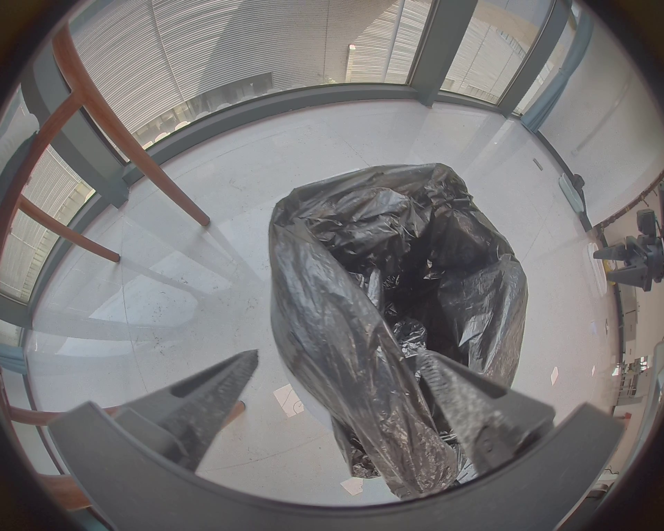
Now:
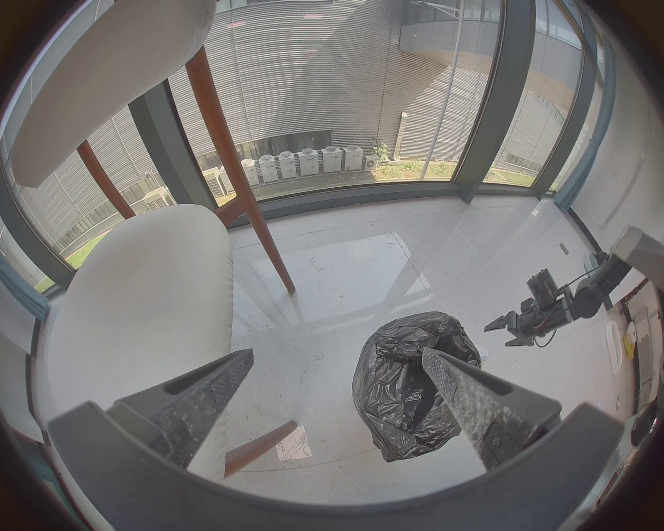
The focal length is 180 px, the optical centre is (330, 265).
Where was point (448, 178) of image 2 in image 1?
[402, 82]
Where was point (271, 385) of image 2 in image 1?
[201, 357]
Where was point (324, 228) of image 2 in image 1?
[247, 142]
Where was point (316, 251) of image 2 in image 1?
[237, 169]
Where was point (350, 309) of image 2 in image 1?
hidden
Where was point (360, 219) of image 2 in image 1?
[294, 125]
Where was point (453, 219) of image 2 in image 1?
[413, 119]
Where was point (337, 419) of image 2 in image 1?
[296, 389]
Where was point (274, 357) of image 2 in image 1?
[195, 318]
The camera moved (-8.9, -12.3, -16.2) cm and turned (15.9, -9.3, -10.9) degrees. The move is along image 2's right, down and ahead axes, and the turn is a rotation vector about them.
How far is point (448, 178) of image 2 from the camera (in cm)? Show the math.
Same point in image 1: (402, 82)
Lens distortion: too large to triangulate
Estimated depth ≈ 96.2 cm
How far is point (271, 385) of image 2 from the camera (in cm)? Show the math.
Same point in image 1: (201, 357)
Lens distortion: too large to triangulate
Estimated depth ≈ 44.3 cm
